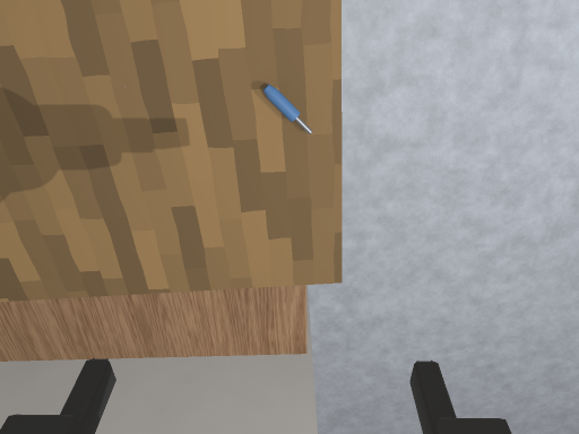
<question>Please report the distance between the lens and the spot at (234, 332). No need to be exact. Write numbers in words.</question>
<answer>forty-six centimetres</answer>
<question>Distance from camera: which is greater, the spot at (105, 23) or the spot at (417, 309)?</question>
<answer>the spot at (417, 309)</answer>
<question>What's the range from the camera to the spot at (368, 147)? No need to be exact. Write numbers in words.</question>
<answer>one hundred twenty-five centimetres</answer>
<question>distance camera the plug @ (284, 106)
No need to be exact. Write numbers in words.</question>
<answer>thirty-two centimetres</answer>
<question>distance camera the spot at (149, 348)
No need to be exact. Write numbers in words.</question>
<answer>forty-seven centimetres</answer>
<question>What is the distance between the camera and the spot at (575, 263)? No need to be exact. Write numbers in words.</question>
<answer>one hundred forty-eight centimetres</answer>
